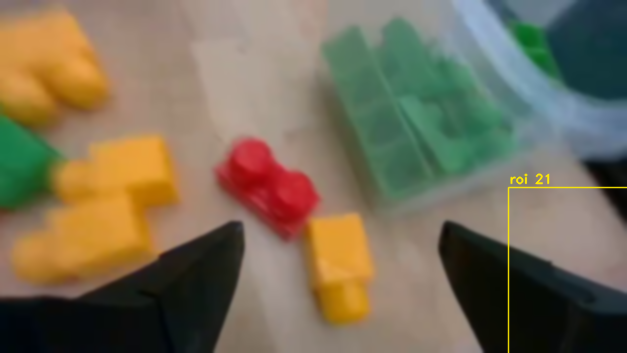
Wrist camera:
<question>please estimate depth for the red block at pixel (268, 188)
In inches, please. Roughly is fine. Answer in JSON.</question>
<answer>{"answer_in": 7}</answer>
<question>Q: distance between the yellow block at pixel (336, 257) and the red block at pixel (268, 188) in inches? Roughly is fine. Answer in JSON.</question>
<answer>{"answer_in": 2}</answer>
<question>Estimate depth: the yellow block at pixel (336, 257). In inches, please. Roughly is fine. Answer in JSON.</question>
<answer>{"answer_in": 6}</answer>
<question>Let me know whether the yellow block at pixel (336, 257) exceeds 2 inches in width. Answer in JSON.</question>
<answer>{"answer": false}</answer>
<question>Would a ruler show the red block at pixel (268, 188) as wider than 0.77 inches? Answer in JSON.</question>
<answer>{"answer": true}</answer>
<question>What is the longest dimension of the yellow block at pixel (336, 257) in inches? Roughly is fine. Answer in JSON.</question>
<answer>{"answer_in": 2}</answer>
